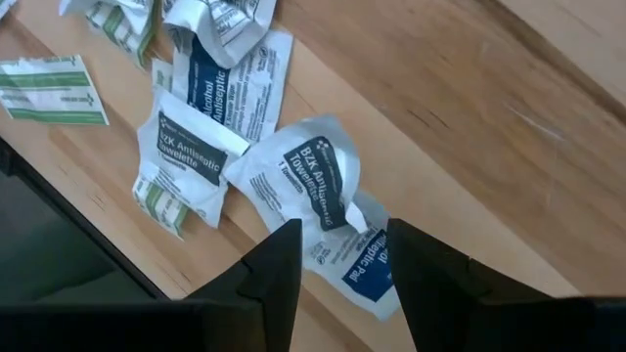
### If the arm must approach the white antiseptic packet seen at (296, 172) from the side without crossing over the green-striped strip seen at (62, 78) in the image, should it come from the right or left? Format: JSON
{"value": "right"}

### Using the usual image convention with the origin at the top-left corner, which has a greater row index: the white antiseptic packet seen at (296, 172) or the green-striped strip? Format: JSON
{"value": "the white antiseptic packet"}

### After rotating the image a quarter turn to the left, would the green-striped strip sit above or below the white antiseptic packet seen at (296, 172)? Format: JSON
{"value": "below"}

